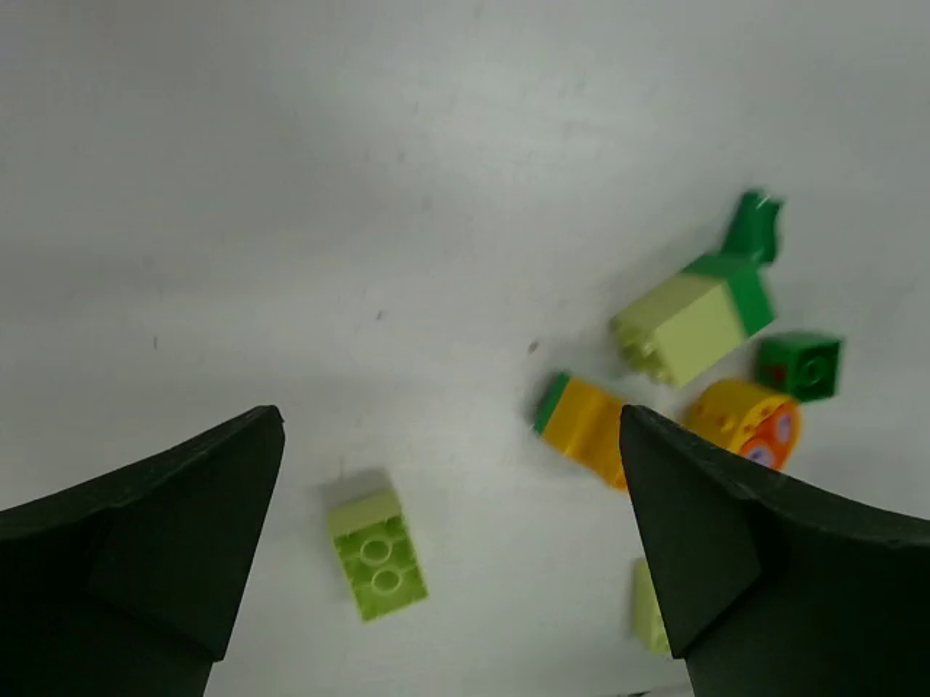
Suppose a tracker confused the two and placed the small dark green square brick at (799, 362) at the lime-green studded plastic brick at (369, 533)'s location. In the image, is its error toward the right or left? left
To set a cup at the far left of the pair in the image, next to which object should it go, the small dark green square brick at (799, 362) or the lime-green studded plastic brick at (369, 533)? the lime-green studded plastic brick
